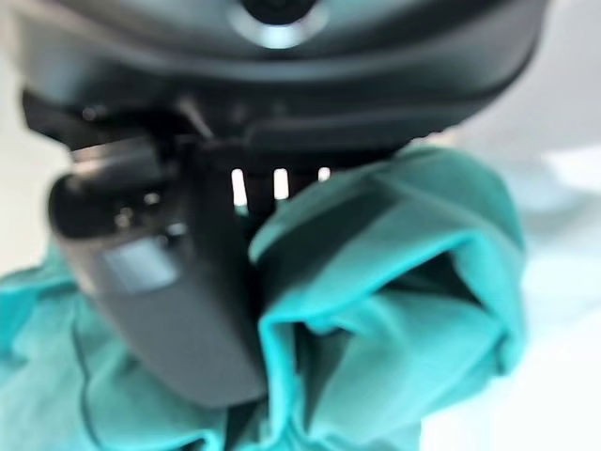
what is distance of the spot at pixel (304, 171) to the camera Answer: 9.8 centimetres
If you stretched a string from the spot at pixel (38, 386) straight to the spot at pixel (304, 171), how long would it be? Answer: 12.1 centimetres
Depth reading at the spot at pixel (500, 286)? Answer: 8.2 centimetres
